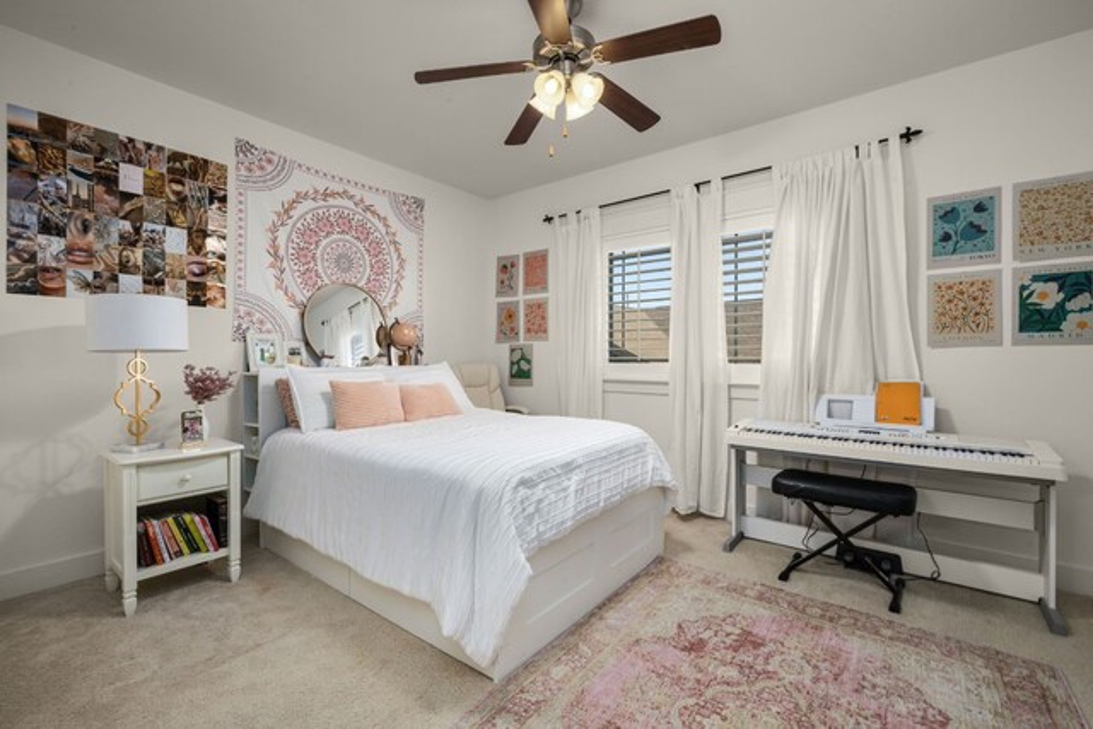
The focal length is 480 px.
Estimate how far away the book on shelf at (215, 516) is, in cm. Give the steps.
Opposite edges: (217, 493), (219, 547)
Physical span: about 29.1 cm
Span in the image = sqrt((219 - 217)^2 + (547 - 493)^2) = 54 px
Distance = focal length * physical span / span in the image = 480 * 29.1 / 54 = 258.7 cm
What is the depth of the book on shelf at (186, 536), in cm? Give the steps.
Opposite edges: (179, 513), (195, 553)
Physical span: about 21.4 cm
Span in the image = sqrt((195 - 179)^2 + (553 - 513)^2) = 43 px
Distance = focal length * physical span / span in the image = 480 * 21.4 / 43 = 238.9 cm
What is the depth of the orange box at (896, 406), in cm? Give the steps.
Opposite edges: (874, 403), (922, 403)
Physical span: about 26.5 cm
Span in the image = 922 - 874 = 48 px
Distance = focal length * physical span / span in the image = 480 * 26.5 / 48 = 265.0 cm
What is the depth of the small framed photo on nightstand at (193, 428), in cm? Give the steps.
Opposite edges: (191, 409), (192, 448)
Physical span: about 20.4 cm
Span in the image = sqrt((192 - 191)^2 + (448 - 409)^2) = 39 px
Distance = focal length * physical span / span in the image = 480 * 20.4 / 39 = 251.1 cm
